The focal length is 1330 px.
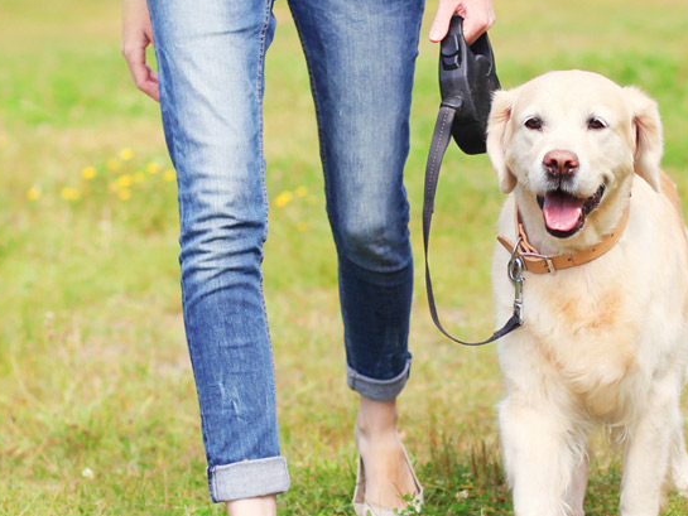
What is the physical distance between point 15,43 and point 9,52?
3.62ft

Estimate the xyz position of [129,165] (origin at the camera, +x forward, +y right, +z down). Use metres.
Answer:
(6.83, -1.09, -0.47)

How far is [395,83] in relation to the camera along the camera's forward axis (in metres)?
2.87

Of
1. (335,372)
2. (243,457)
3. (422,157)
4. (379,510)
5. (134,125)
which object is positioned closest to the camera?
(243,457)

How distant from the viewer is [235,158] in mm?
2618

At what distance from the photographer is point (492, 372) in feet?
14.1

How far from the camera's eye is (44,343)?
4609 millimetres

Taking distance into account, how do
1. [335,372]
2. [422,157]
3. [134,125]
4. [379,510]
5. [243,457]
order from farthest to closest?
[134,125] → [422,157] → [335,372] → [379,510] → [243,457]

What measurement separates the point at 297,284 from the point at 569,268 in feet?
8.25

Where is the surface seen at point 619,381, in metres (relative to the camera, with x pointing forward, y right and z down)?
(2.78, 0.58, 0.26)

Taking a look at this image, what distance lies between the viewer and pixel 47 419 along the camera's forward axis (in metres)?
3.86

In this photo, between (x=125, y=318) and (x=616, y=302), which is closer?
(x=616, y=302)

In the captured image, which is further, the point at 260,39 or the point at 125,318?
the point at 125,318

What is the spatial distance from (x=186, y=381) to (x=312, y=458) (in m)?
0.94

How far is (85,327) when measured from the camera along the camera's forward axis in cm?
480

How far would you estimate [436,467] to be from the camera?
333 centimetres

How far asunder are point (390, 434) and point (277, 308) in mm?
1853

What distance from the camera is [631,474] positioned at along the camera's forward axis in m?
2.80

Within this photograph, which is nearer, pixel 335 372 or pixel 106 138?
pixel 335 372

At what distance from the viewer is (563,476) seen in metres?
2.79

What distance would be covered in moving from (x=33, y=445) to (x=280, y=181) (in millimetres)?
3072

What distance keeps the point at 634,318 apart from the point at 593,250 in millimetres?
167

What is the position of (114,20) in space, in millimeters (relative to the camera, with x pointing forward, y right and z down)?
(15777, -2701, -2798)
